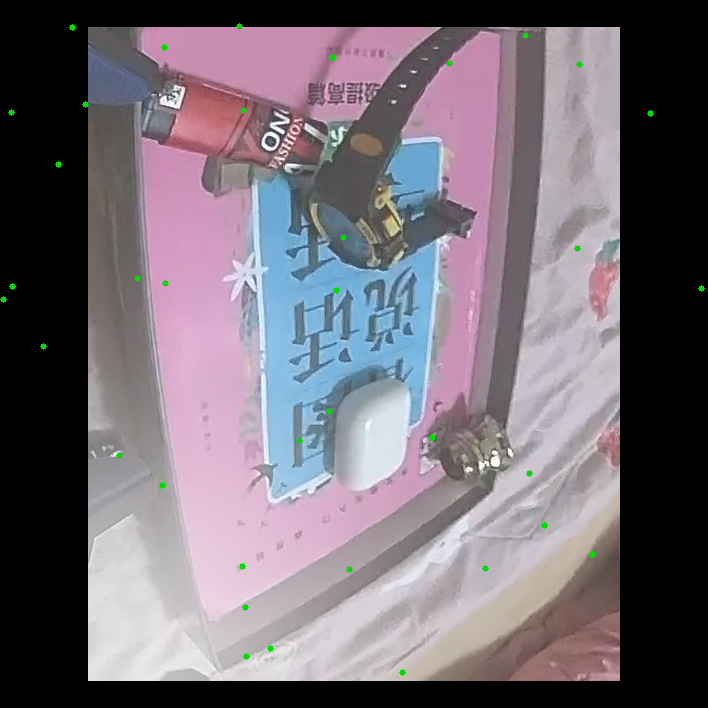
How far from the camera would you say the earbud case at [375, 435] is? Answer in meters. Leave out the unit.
0.296
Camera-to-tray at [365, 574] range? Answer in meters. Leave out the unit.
0.336
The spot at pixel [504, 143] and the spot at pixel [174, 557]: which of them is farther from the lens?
spot at pixel [504, 143]
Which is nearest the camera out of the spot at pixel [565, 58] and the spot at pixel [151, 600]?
spot at pixel [151, 600]
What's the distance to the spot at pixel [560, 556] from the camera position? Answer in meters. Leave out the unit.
0.735
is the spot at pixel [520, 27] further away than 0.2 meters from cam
yep
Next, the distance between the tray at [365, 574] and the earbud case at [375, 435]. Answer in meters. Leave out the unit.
0.099
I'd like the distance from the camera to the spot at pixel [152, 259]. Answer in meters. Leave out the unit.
0.200
